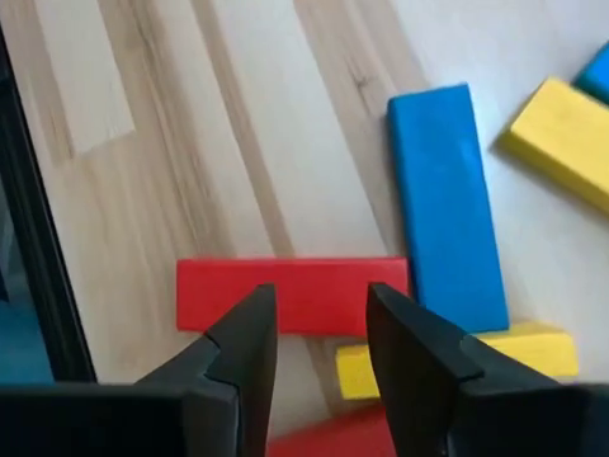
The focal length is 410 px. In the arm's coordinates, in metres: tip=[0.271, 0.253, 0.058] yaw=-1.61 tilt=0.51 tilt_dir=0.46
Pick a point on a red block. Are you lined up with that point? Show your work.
Red block: at (293, 296)
Where the gripper would land: (339, 290)
Error right in the image ≈ -0.017 m
Error up in the image ≈ -0.003 m
Image right, in the arm's axes = (cos(yaw), sin(yaw)) = (cos(-1.61), sin(-1.61)) = (-0.039, -0.999)
Image up, in the arm's axes = (-sin(yaw), cos(yaw)) = (0.999, -0.039)
Move = error right · image right + error up · image up = -0.017 · (-0.039, -0.999) + (-0.003) · (0.999, -0.039) = (-0.002, 0.017) m
Goal = tip + move = (0.271, 0.253) + (-0.002, 0.017) = (0.269, 0.270) m
Distance to move = √((-0.002)² + 0.017²) = 0.017 m
Lined up (within 0.02 m)? 0.017 < 0.02, so yes
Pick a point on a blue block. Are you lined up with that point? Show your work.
Blue block: at (448, 202)
Where the gripper would land: (339, 290)
Error right in the image ≈ 0.039 m
Error up in the image ≈ 0.032 m
Image right, in the arm's axes = (cos(yaw), sin(yaw)) = (cos(-1.61), sin(-1.61)) = (-0.039, -0.999)
Image up, in the arm's axes = (-sin(yaw), cos(yaw)) = (0.999, -0.039)
Move = error right · image right + error up · image up = 0.039 · (-0.039, -0.999) + 0.032 · (0.999, -0.039) = (0.030, -0.040) m
Goal = tip + move = (0.271, 0.253) + (0.030, -0.040) = (0.301, 0.213) m
Distance to move = √(0.030² + (-0.040)²) = 0.050 m
Lined up (within 0.02 m)? 0.050 ≥ 0.02, so no
